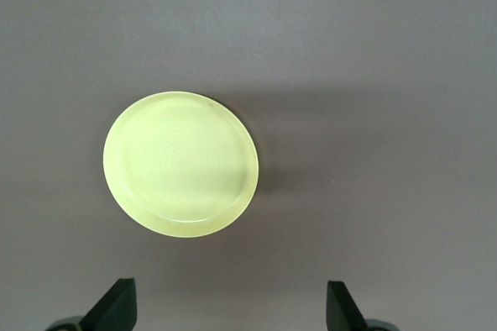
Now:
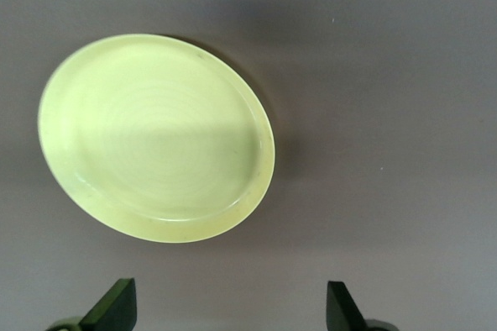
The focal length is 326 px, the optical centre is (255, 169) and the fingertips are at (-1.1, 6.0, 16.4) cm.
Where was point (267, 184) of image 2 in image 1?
[253, 191]
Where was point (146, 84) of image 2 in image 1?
[175, 122]
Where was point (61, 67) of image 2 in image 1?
[124, 111]
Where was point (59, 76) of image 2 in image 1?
[121, 116]
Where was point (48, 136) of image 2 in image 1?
[107, 156]
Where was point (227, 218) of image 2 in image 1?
[224, 219]
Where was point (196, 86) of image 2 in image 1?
[208, 124]
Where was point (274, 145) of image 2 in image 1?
[259, 164]
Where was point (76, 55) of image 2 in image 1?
[134, 104]
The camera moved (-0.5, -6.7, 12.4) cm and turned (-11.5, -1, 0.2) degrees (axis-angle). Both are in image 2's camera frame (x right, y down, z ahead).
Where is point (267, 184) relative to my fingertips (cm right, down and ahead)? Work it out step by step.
Match in image 1: (253, 191)
Lens distortion: small
Corrected for the turn = (253, 191) rotated by (11.5, 1, -0.2) degrees = (259, 125)
Parallax in y = 125 − 184 = -59 px
Pixels from centre = 125 − 169 = -44 px
Depth = (focal length × move down − pixels from centre × move ahead) / parallax = (326 × (-6.7) − (-44) × 12.4) / (-59) = (-2184.2 − (-545.6)) / (-59) = -1638.6 / (-59) = 27.8 cm
Right of the camera = (x − centre x) × depth / focal length = (267 − 255) × 27.8 / 326 = 1.0 cm
Down from the camera = (y − centre y) × depth / focal length = (184 − 169) × 27.8 / 326 = 1.3 cm
From the fingertips = (right, down, depth) − fingertips = (1.0, 1.3, 27.8) − (-1.1, 6.0, 16.4) = (2.1, -4.7, 11.4) cm
Between the fingers? no
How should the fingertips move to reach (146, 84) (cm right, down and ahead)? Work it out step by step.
Match in image 1: (175, 122)
Lens distortion: small
Corrected for the turn = (175, 122) rotated by (11.5, 1, -0.2) degrees = (177, 53)
Parallax in x = 177 − 146 = 31 px
Pixels from centre = 177 − 255 = -78 px
Depth = (focal length × move right − pixels from centre × move ahead) / parallax = (326 × (-0.5) − (-78) × 12.4) / 31 = (-163 − (-967.2)) / 31 = 804.2 / 31 = 25.9 cm
Right of the camera = (x − centre x) × depth / focal length = (146 − 255) × 25.9 / 326 = -8.7 cm
Down from the camera = (y − centre y) × depth / focal length = (84 − 169) × 25.9 / 326 = -6.8 cm
From the fingertips = (right, down, depth) − fingertips = (-8.7, -6.8, 25.9) − (-1.1, 6.0, 16.4) = (-7.6, -12.8, 9.5) cm
Between the fingers? no
